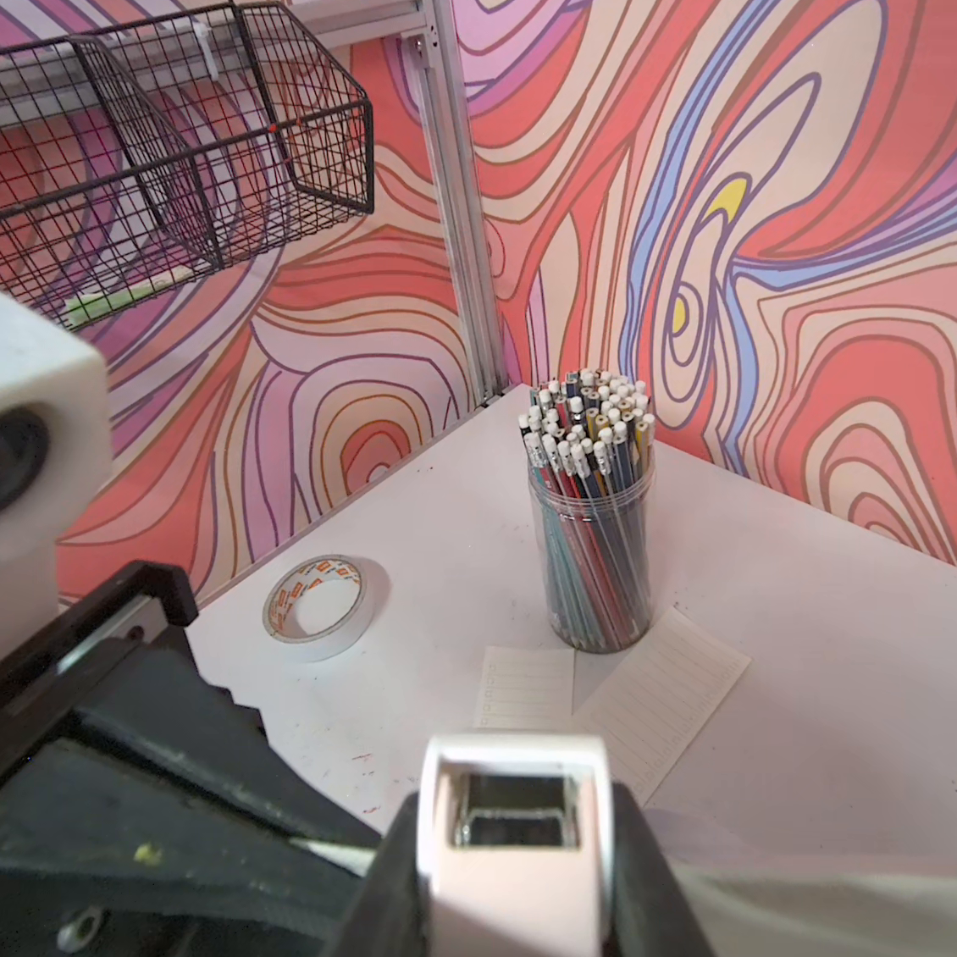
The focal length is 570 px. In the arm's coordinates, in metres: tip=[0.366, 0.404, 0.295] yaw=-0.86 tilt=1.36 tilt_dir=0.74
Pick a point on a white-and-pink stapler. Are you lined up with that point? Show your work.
White-and-pink stapler: at (516, 832)
Going straight down, the gripper lands at: (525, 818)
Error right in the image ≈ 0.000 m
Error up in the image ≈ -0.005 m
Image right, in the arm's axes = (cos(yaw), sin(yaw)) = (cos(-0.86), sin(-0.86)) = (0.652, -0.758)
Image up, in the arm's axes = (-sin(yaw), cos(yaw)) = (0.758, 0.652)
Move = error right × image right + error up × image up = 0.000 × (0.652, -0.758) + (-0.005) × (0.758, 0.652) = (-0.004, -0.003) m
Goal = tip + move = (0.366, 0.404) + (-0.004, -0.003) = (0.362, 0.401) m
Distance to move = √((-0.004)² + (-0.003)²) = 0.005 m
Lined up (within 0.02 m)? 0.005 < 0.02, so yes
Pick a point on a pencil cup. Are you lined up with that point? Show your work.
Pencil cup: at (594, 523)
Going straight down, the gripper lands at: (525, 818)
Error right in the image ≈ 0.026 m
Error up in the image ≈ 0.227 m
Image right, in the arm's axes = (cos(yaw), sin(yaw)) = (cos(-0.86), sin(-0.86)) = (0.652, -0.758)
Image up, in the arm's axes = (-sin(yaw), cos(yaw)) = (0.758, 0.652)
Move = error right × image right + error up × image up = 0.026 × (0.652, -0.758) + 0.227 × (0.758, 0.652) = (0.189, 0.128) m
Goal = tip + move = (0.366, 0.404) + (0.189, 0.128) = (0.555, 0.532) m
Distance to move = √(0.189² + 0.128²) = 0.228 m
Lined up (within 0.02 m)? 0.228 ≥ 0.02, so no
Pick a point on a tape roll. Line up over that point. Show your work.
Tape roll: at (317, 604)
Going straight down, the gripper lands at: (525, 818)
Error right in the image ≈ -0.213 m
Error up in the image ≈ 0.288 m
Image right, in the arm's axes = (cos(yaw), sin(yaw)) = (cos(-0.86), sin(-0.86)) = (0.652, -0.758)
Image up, in the arm's axes = (-sin(yaw), cos(yaw)) = (0.758, 0.652)
Move = error right × image right + error up × image up = -0.213 × (0.652, -0.758) + 0.288 × (0.758, 0.652) = (0.079, 0.349) m
Goal = tip + move = (0.366, 0.404) + (0.079, 0.349) = (0.445, 0.753) m
Distance to move = √(0.079² + 0.349²) = 0.358 m
Lined up before moving (within 0.02 m)? 0.358 ≥ 0.02, so no
